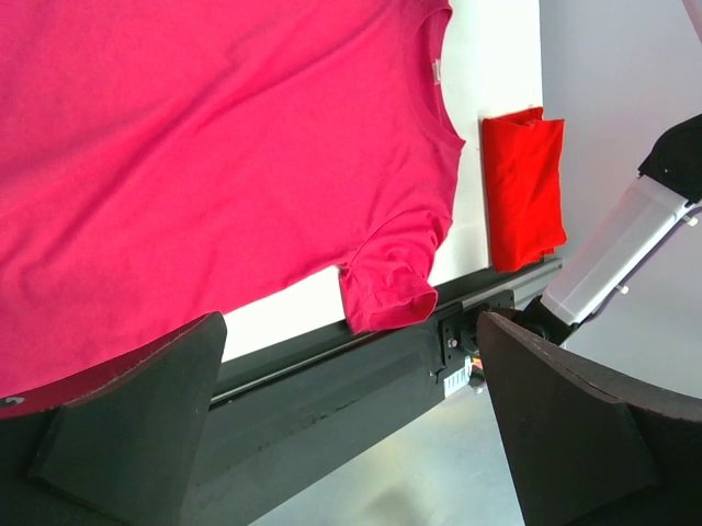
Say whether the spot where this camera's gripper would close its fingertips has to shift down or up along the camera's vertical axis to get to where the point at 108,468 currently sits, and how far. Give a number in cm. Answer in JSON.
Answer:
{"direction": "down", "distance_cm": 2.0}

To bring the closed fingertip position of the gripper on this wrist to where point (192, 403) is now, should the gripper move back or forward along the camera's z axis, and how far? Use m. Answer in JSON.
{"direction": "back", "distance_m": 0.030}

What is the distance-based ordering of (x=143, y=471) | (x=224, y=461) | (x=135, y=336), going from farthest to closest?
(x=224, y=461)
(x=135, y=336)
(x=143, y=471)

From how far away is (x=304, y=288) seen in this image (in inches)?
17.57

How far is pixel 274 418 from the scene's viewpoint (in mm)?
428

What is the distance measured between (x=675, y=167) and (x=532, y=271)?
38.5cm

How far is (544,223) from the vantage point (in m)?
0.73

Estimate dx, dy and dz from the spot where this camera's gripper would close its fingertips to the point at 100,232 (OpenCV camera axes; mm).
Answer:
(-185, -45, 165)

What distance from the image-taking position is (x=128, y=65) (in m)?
0.32

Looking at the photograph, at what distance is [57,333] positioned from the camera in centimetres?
30.1

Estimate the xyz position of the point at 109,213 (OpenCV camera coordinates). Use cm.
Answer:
(-18.2, -4.2, 31.8)

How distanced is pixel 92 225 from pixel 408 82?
0.39m

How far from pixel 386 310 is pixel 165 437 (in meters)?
0.43

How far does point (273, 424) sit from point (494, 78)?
590mm

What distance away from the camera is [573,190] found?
32.13 inches

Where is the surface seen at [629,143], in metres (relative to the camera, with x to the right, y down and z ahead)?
(0.476, -0.219, 0.734)

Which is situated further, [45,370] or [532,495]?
[45,370]

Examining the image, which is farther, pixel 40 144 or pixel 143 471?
pixel 40 144

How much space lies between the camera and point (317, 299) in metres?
0.46

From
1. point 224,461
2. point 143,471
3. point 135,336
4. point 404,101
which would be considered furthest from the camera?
point 404,101

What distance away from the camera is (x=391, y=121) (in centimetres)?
51.2

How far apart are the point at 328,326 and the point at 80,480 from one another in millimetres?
404

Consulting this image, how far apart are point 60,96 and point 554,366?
13.64 inches

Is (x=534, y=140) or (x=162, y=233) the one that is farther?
(x=534, y=140)

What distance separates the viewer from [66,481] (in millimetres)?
68

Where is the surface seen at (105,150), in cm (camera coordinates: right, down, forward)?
(-18.2, -8.8, 31.3)

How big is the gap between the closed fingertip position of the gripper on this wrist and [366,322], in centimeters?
35.4
